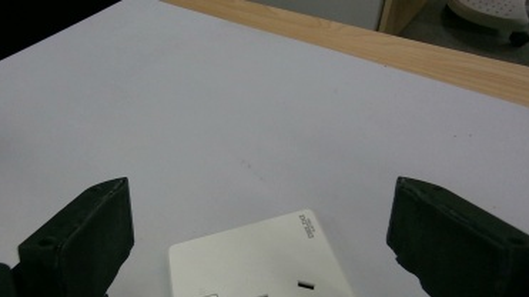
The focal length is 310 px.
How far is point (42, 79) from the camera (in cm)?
35.7
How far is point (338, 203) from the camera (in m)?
0.205
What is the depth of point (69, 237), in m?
0.063
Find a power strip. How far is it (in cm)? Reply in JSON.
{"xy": [261, 290], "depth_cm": 15.0}
